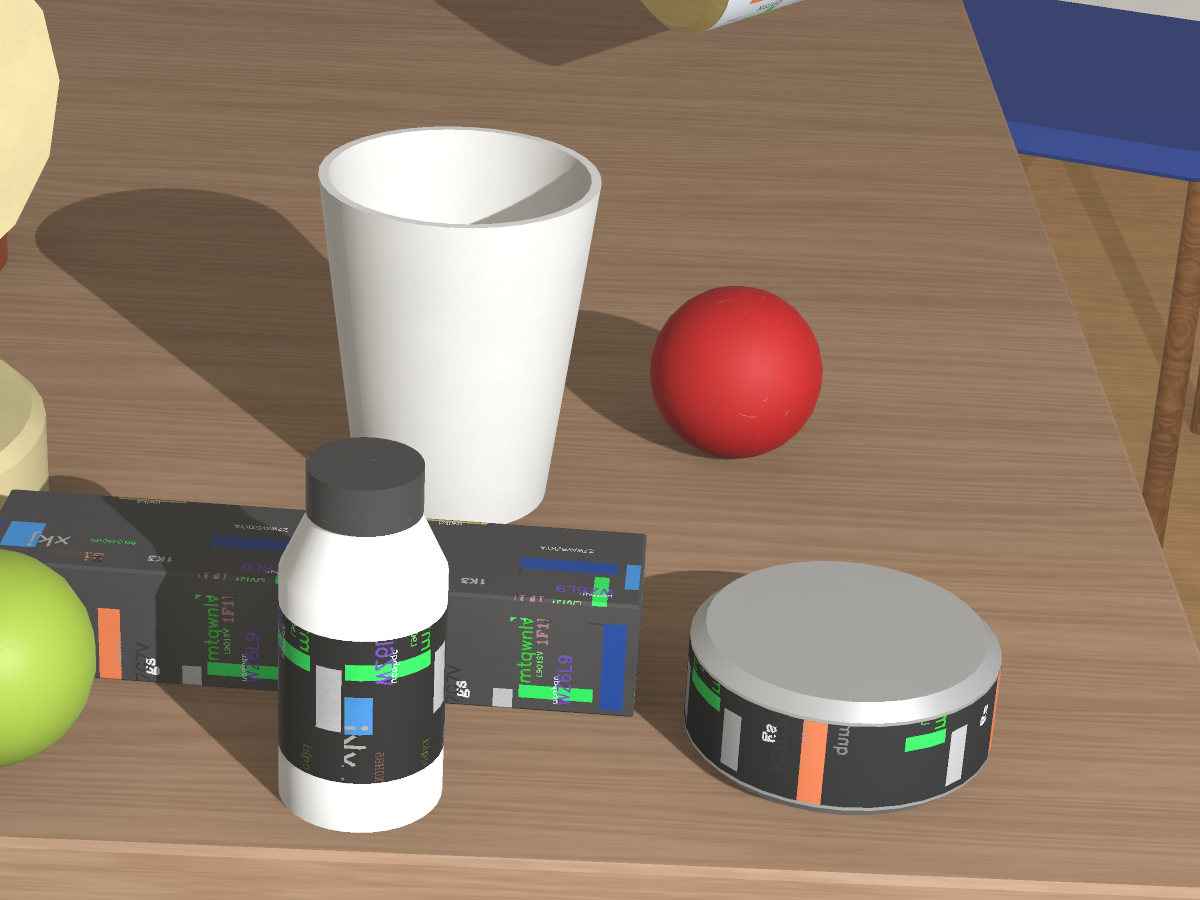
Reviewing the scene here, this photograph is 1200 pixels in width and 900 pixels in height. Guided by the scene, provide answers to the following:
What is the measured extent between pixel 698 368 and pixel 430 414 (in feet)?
0.317

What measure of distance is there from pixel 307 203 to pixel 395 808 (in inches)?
17.39

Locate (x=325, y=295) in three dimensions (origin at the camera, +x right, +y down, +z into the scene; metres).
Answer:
(-0.101, -0.057, 1.058)

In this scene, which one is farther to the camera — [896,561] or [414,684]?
[896,561]

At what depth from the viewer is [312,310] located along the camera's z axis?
1.045 metres

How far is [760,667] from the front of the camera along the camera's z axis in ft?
2.501

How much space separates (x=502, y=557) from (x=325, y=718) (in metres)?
0.095

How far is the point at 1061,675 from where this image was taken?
0.836 m

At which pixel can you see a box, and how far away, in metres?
[222, 594], 0.793 metres

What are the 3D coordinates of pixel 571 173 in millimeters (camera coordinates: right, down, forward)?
(-9, -86, 898)

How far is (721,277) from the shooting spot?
3.582ft

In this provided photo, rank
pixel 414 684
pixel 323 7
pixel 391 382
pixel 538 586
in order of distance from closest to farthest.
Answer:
pixel 414 684 → pixel 538 586 → pixel 391 382 → pixel 323 7

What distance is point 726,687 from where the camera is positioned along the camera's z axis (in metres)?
0.761

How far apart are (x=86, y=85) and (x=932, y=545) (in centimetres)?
51.3

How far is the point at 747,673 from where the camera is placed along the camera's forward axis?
75.9cm

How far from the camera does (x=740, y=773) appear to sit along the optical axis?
0.766 metres

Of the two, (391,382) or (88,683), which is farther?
(391,382)

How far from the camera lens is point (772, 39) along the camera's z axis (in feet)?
4.447

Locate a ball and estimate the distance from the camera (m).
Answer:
(736, 372), 0.918 m
